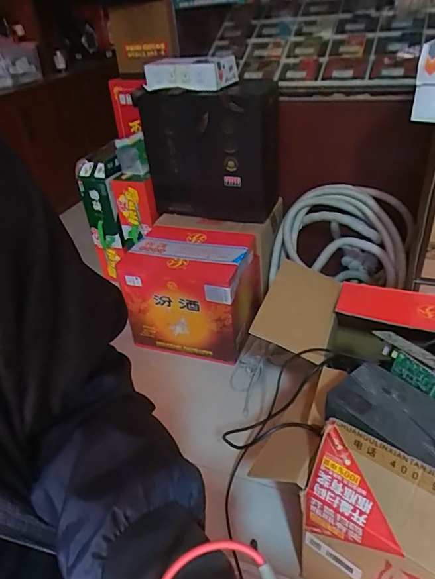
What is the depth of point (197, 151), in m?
1.13
